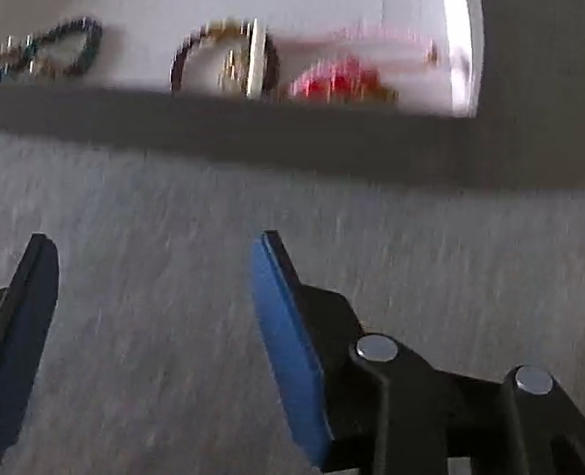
**Question:** Pick the nearer of the point at (x=341, y=80) and the point at (x=389, y=349).
**Answer:** the point at (x=389, y=349)

**Question:** depth of the point at (x=334, y=457)
**Answer:** approximately 3.0 inches

**Question:** Is the point at (x=257, y=26) less than 13 inches out from the lens? Reply YES or NO.
**Answer:** YES

